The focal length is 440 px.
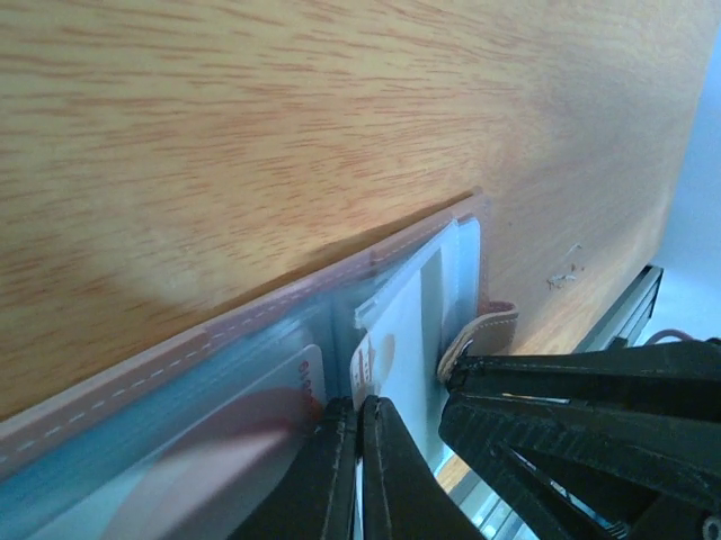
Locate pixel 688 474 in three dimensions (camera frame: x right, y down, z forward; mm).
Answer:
(72, 45, 95)

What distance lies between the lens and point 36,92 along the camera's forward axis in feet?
0.17

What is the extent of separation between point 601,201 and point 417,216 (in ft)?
0.64

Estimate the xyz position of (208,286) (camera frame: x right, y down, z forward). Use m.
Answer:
(-0.025, 0.003, 0.075)

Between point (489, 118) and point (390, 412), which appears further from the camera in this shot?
point (489, 118)

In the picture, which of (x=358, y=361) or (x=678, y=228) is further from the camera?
(x=678, y=228)

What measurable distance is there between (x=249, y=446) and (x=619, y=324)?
434 millimetres

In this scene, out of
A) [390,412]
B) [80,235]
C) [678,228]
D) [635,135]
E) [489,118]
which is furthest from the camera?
[678,228]

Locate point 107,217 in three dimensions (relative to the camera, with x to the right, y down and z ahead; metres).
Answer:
(-0.035, -0.007, 0.061)

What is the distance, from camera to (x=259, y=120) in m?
0.07

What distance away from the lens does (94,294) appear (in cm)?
6.2

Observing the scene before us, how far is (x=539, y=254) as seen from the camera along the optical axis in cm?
19.9

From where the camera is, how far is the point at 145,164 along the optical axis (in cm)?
6.3

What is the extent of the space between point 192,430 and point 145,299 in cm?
2.1

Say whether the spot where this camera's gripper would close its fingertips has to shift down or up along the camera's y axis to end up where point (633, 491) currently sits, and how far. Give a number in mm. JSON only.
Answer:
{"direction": "down", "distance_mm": 34}

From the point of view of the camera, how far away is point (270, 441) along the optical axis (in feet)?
0.27

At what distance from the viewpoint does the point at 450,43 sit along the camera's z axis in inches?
4.31

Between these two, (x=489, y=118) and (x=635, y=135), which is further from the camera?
(x=635, y=135)

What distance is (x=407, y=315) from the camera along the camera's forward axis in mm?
107

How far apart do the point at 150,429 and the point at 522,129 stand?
144mm

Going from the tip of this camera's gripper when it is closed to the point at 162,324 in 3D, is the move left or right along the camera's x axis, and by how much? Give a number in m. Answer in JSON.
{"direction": "left", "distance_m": 0.032}

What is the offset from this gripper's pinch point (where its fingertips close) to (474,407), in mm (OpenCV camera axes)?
(31, 4, 23)

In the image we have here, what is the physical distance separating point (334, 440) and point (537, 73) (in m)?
0.14

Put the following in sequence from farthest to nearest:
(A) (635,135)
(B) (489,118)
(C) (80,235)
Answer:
(A) (635,135)
(B) (489,118)
(C) (80,235)

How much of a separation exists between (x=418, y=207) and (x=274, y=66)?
0.06 meters

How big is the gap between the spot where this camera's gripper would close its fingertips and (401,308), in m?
0.03

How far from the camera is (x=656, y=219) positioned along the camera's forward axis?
0.44 meters
